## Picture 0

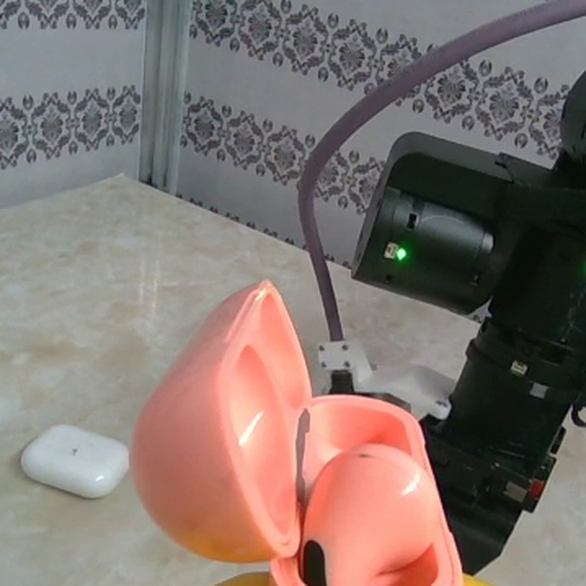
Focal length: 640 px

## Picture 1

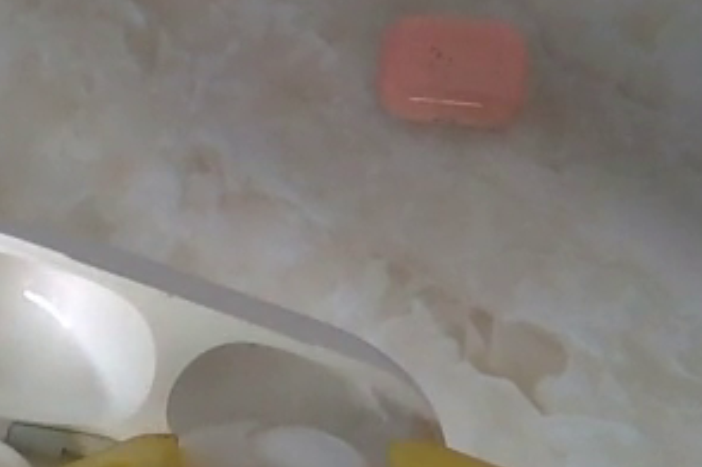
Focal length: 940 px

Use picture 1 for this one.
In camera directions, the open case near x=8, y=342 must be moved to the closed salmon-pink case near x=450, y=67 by 96 millimeters right, 48 millimeters up and 283 millimeters forward.
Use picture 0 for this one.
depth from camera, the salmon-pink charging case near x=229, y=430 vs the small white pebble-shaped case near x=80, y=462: closer
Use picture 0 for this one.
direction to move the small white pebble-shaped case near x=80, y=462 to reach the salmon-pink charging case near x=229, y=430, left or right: right
